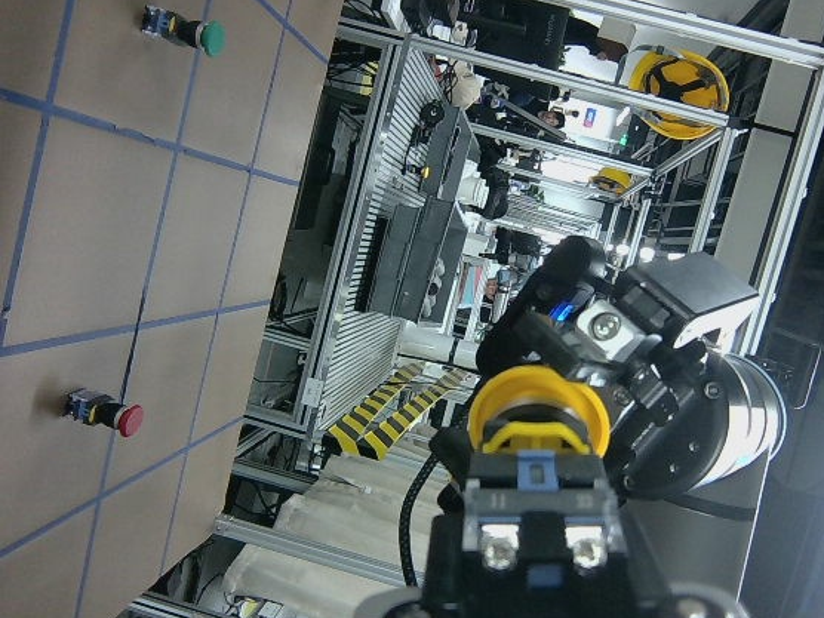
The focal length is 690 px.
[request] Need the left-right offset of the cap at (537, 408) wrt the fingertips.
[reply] right: 4 mm
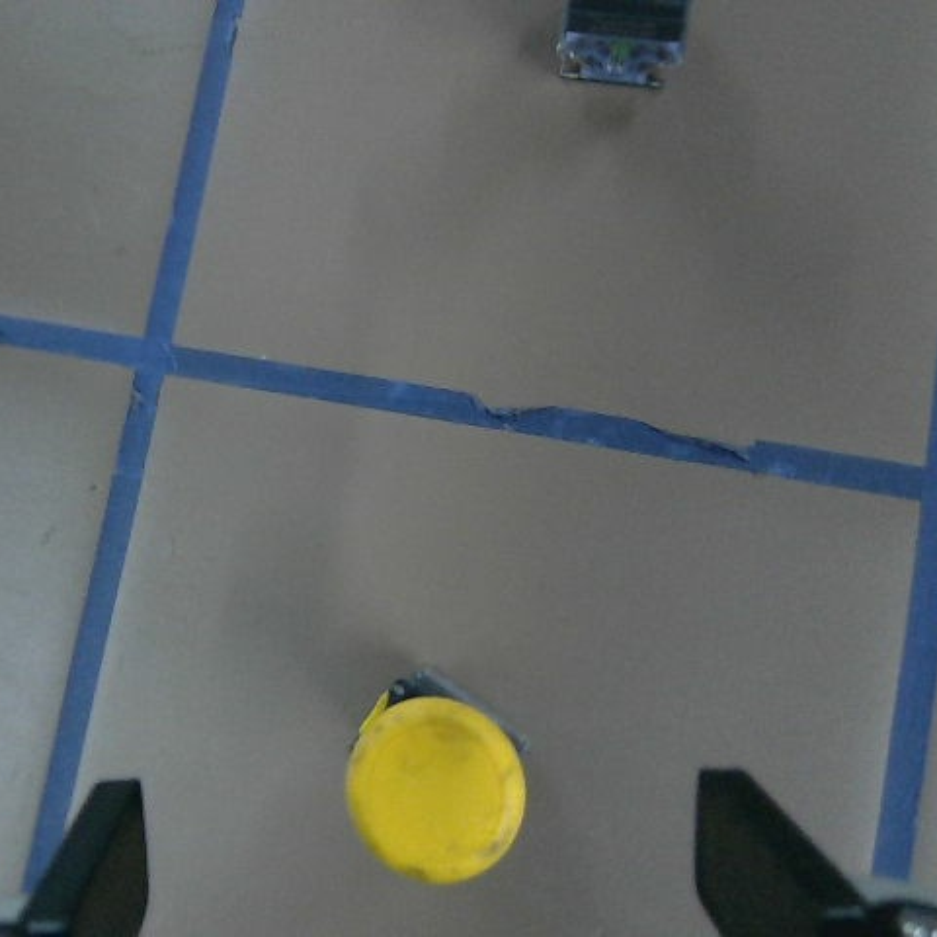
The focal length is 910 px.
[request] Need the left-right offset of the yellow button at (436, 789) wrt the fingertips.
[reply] right: 9 mm
